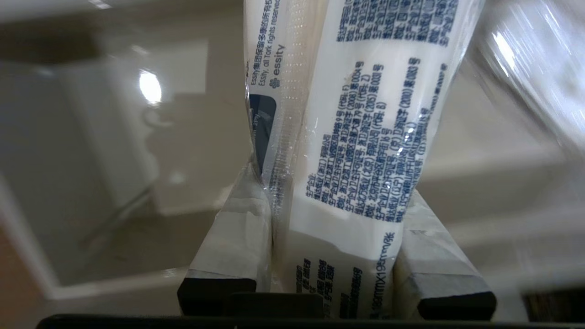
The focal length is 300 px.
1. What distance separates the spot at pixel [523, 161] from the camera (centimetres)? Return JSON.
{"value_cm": 46.9}
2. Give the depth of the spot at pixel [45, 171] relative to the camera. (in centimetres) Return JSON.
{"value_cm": 33.1}
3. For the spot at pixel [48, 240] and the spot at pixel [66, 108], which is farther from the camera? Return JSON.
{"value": "spot at pixel [66, 108]"}
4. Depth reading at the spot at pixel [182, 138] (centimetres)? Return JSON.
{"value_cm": 43.5}
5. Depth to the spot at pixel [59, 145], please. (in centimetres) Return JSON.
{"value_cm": 35.8}
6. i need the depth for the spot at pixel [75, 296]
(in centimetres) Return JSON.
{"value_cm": 33.9}
